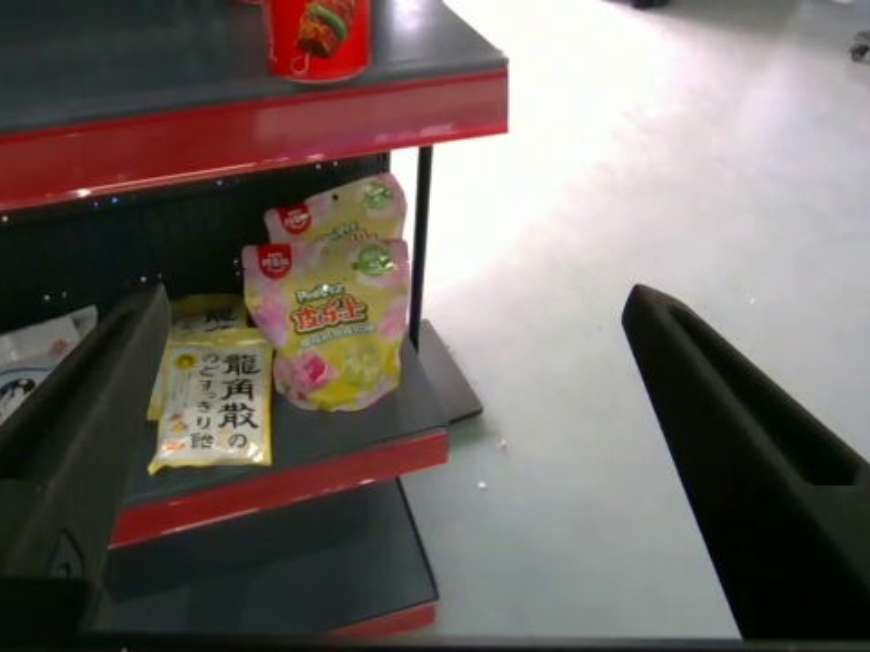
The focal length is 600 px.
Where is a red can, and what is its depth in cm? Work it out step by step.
Pixel: (314, 37)
Endpoints: (269, 41), (368, 41)
Apparent size = 368 - 269 = 99 px
True size ≈ 6.0 cm
Depth = focal length × true size / apparent size = 600 × 6.0 / 99 = 36.4 cm
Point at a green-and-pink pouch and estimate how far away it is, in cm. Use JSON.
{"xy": [323, 335], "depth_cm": 64.4}
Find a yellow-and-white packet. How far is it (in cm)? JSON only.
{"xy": [214, 408], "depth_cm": 68.0}
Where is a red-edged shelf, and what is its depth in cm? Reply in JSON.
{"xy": [133, 154], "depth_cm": 34.5}
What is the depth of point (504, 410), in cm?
143.7
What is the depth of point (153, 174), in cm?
35.0
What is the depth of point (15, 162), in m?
0.33
